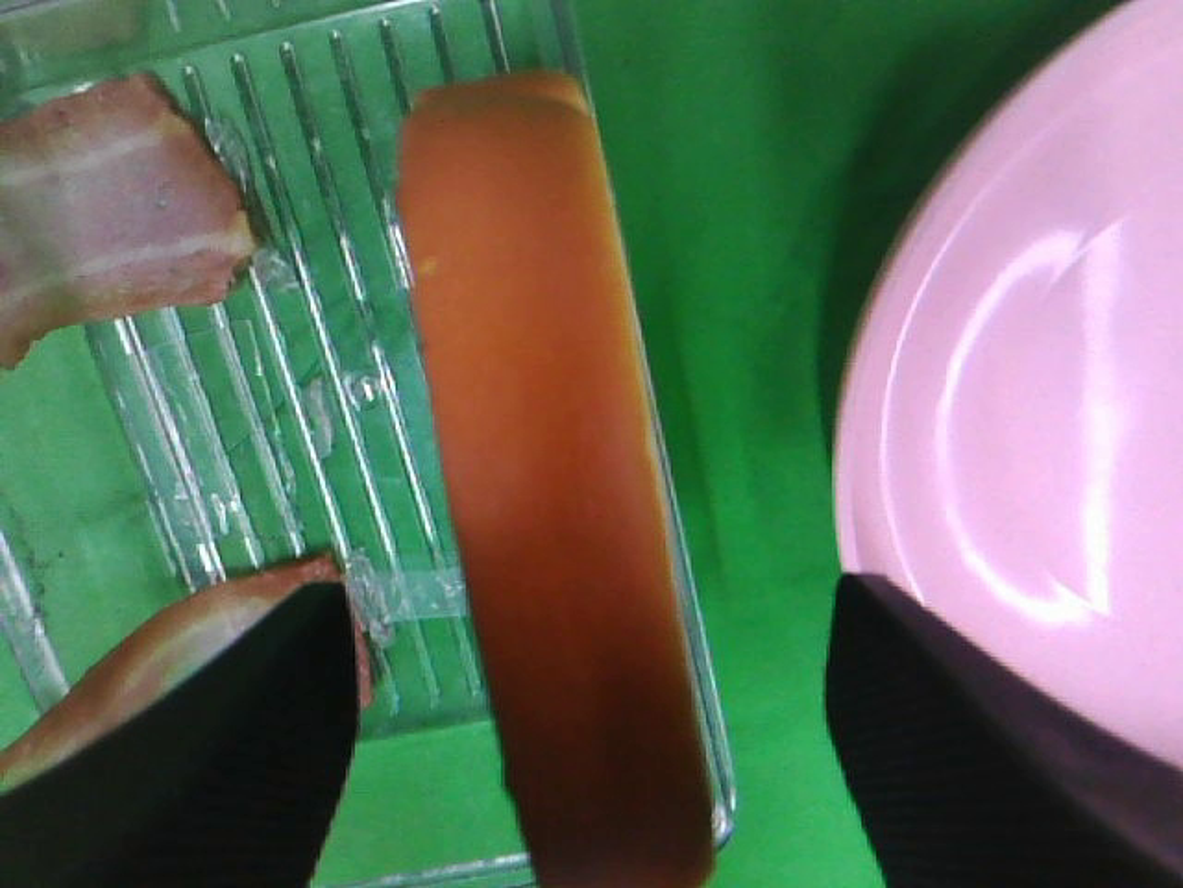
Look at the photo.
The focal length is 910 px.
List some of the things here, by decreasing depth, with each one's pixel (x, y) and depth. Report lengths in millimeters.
- bacon slice: [189, 633]; 223 mm
- clear plastic tray: [146, 461]; 222 mm
- pink plate: [1010, 443]; 210 mm
- bacon slice: [113, 204]; 201 mm

